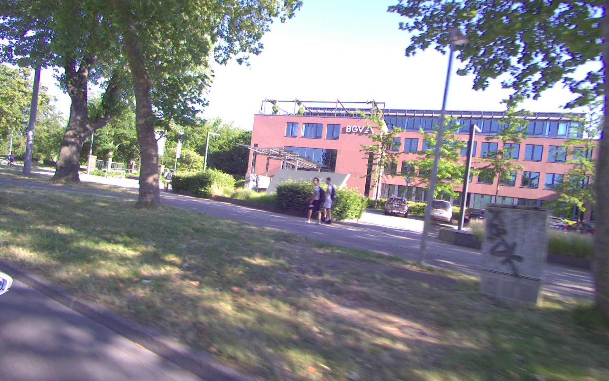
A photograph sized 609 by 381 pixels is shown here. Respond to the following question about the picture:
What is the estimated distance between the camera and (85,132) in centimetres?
1801

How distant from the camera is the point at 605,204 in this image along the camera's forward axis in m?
3.69

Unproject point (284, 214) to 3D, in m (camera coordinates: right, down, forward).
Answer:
(-1.09, 0.73, 15.56)

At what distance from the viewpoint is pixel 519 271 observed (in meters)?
4.46

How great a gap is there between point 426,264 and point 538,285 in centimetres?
222

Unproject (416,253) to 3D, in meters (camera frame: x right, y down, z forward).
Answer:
(2.94, 1.39, 8.34)

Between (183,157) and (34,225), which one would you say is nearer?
(34,225)

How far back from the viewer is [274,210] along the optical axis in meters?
15.9

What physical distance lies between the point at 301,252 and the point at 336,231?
4100 millimetres

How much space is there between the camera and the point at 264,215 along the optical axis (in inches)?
542

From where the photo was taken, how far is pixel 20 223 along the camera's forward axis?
6.89 metres

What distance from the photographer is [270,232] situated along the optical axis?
8.67 meters

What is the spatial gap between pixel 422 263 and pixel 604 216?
2.98 meters

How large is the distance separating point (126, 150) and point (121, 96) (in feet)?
104

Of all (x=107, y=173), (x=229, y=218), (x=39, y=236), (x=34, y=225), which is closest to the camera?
(x=39, y=236)

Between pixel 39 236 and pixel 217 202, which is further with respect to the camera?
pixel 217 202

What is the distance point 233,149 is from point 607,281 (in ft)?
223

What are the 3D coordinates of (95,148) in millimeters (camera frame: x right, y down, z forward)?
(-29097, -6764, 43396)

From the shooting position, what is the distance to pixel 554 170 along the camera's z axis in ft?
144

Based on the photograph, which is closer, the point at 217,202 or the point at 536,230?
the point at 536,230

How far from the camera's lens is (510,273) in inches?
179

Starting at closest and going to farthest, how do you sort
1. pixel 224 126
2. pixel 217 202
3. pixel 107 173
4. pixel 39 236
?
pixel 39 236, pixel 217 202, pixel 107 173, pixel 224 126

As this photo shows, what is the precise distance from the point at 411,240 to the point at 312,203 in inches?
150
